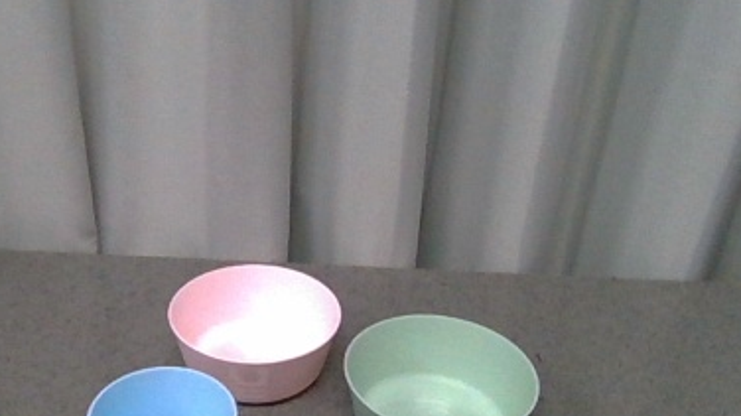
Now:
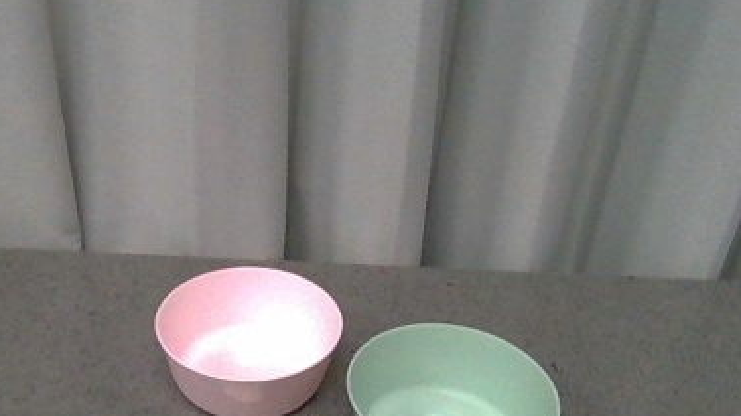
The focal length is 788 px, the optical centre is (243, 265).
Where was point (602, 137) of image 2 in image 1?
[585, 146]
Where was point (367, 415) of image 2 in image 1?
[364, 396]
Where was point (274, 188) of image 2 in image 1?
[279, 193]
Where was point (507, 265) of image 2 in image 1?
[498, 265]
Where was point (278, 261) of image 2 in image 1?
[283, 262]
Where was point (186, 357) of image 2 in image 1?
[197, 343]
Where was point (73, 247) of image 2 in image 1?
[91, 249]
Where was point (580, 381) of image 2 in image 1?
[562, 370]
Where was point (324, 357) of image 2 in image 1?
[323, 344]
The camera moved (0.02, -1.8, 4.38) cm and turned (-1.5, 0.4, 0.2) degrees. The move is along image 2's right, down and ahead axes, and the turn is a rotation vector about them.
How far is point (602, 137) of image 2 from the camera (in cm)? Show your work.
In image 1: (585, 146)
Lens distortion: small
Without the rotation = (585, 146) rotated by (1.5, -0.4, -0.2) degrees = (579, 124)
Shift in x = 579 − 602 = -23 px
Pixels from centre = 579 − 243 = 336 px
Depth = (focal length × move right − pixels from centre × move ahead) ÷ shift = (788 × 0.02 − 336 × 4.38) ÷ (-23) = (15.76 − 1471.68) ÷ (-23) = -1455.92 ÷ (-23) = 63.3 cm
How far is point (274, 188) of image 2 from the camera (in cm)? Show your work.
In image 1: (279, 193)
Lens distortion: small
Without the rotation = (279, 193) rotated by (1.5, -0.4, -0.2) degrees = (273, 172)
Shift in y = 172 − 188 = -16 px
Pixels from centre = 172 − 265 = -93 px
Depth = (focal length × move down − pixels from centre × move ahead) ÷ shift = (788 × (-1.8) − (-93) × 4.38) ÷ (-16) = (-1418.4 − (-407.34)) ÷ (-16) = -1011.06 ÷ (-16) = 63.2 cm
